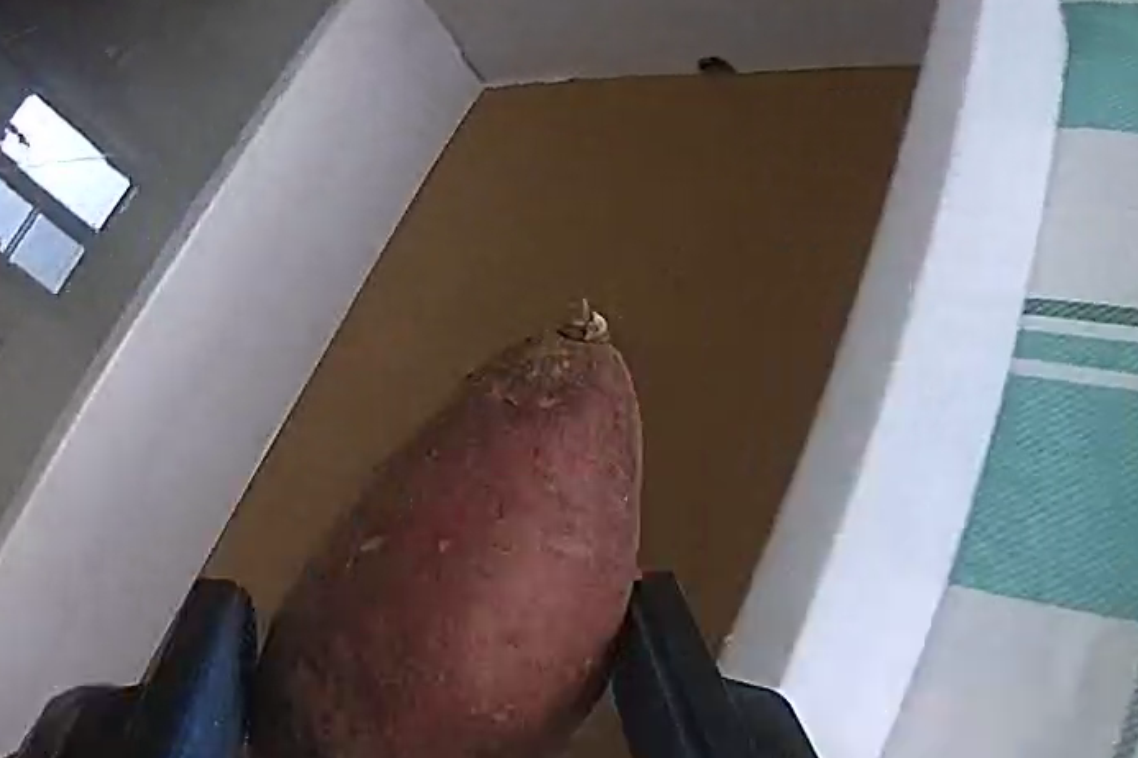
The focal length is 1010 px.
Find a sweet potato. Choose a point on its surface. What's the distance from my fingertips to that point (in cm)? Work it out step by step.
Where the fingertips would meet: at (436, 623), depth ≈ 12.9 cm
Sweet potato: at (444, 634), depth ≈ 9.6 cm
Ahead = object depth - fingertip depth = 9.6 - 12.9 = -3.3 cm
Right of the fingertips ≈ 0.0 cm
Down from the fingertips ≈ -0.8 cm
Total distance = sqrt(ahead^2 + right^2 + down^2) = sqrt((-3.3)^2 + 0.0^2 + (-0.8)^2) = 3.4 cm
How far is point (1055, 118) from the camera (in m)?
0.30
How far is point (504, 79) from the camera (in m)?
0.51
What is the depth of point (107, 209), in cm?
226.2
